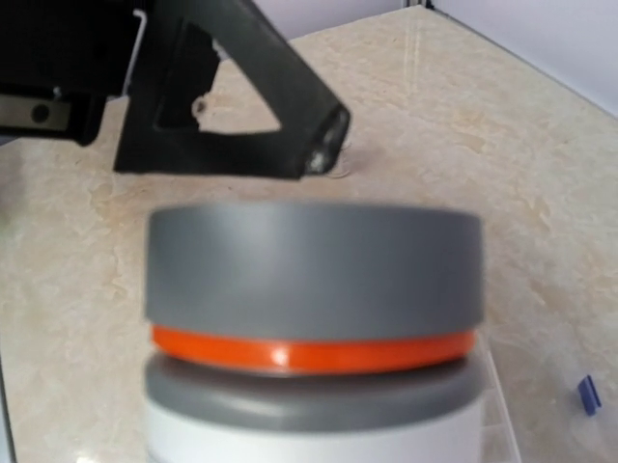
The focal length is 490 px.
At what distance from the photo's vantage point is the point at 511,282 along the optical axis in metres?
0.394

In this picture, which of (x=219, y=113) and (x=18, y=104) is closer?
(x=18, y=104)

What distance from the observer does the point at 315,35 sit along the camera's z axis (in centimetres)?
71.5

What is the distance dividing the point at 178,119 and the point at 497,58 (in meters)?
0.627

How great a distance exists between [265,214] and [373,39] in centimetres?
71.0

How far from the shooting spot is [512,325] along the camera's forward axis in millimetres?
367

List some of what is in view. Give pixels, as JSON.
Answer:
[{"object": "orange ring", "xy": [309, 354]}]

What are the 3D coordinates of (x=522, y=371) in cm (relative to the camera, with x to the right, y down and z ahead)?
(16.2, 10.4, 34.0)

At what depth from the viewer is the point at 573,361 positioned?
1.117ft

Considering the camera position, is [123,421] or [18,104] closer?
[18,104]

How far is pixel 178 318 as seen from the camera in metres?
0.055

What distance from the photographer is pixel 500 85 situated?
1.953 ft

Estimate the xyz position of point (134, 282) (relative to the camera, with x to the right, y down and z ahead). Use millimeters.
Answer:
(-150, 45, 422)

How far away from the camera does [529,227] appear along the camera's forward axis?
0.432m

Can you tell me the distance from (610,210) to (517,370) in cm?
21.4

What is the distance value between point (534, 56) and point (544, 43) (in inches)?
1.02

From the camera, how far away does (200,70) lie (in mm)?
137

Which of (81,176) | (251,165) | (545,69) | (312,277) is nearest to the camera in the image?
(312,277)
